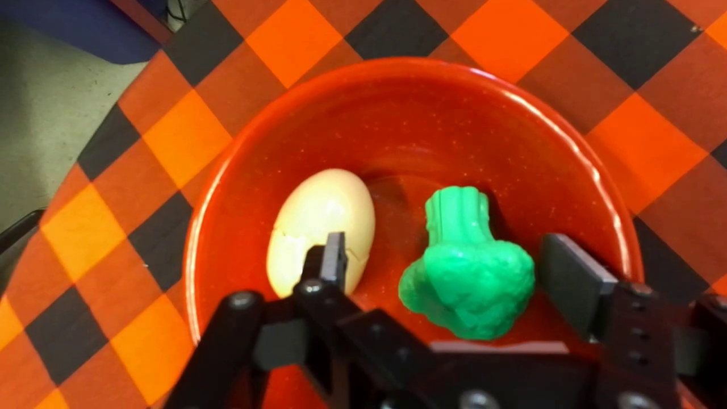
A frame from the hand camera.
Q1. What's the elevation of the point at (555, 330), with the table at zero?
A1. 3.6 centimeters

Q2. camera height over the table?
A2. 20.3 centimeters

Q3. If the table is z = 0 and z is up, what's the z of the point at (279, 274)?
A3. 4.0 centimeters

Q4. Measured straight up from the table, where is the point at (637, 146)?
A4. 0.0 centimeters

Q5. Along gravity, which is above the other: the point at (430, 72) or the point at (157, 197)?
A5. the point at (430, 72)

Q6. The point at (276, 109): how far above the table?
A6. 5.4 centimeters

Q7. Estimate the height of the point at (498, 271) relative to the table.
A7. 5.4 centimeters

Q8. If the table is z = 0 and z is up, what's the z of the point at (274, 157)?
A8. 3.9 centimeters

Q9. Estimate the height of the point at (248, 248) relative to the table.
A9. 2.7 centimeters

